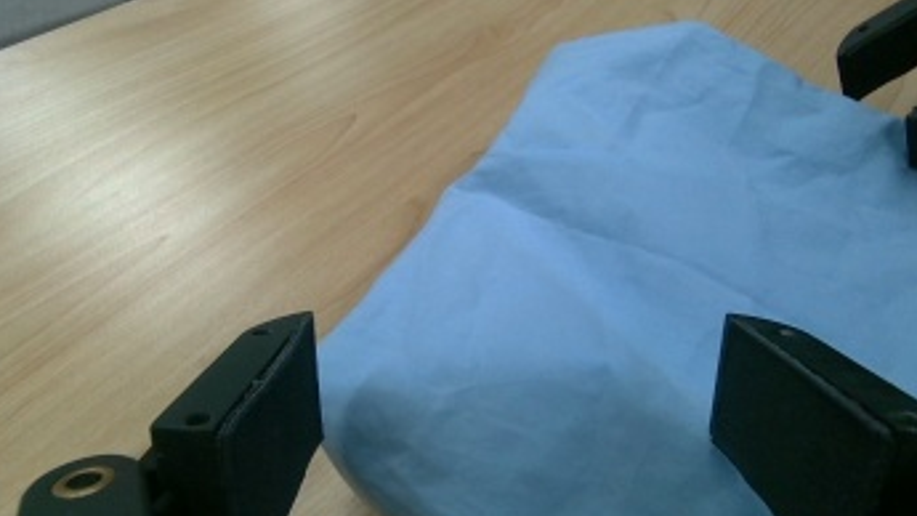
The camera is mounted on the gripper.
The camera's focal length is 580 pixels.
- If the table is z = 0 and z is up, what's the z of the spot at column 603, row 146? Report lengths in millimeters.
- About 50 mm.
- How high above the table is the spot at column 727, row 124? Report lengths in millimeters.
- About 47 mm.
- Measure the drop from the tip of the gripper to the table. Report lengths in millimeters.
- About 55 mm.
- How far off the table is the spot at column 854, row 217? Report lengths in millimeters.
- About 39 mm.
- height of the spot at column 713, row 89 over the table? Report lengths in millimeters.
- About 50 mm.
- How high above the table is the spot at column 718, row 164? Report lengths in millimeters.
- About 46 mm.
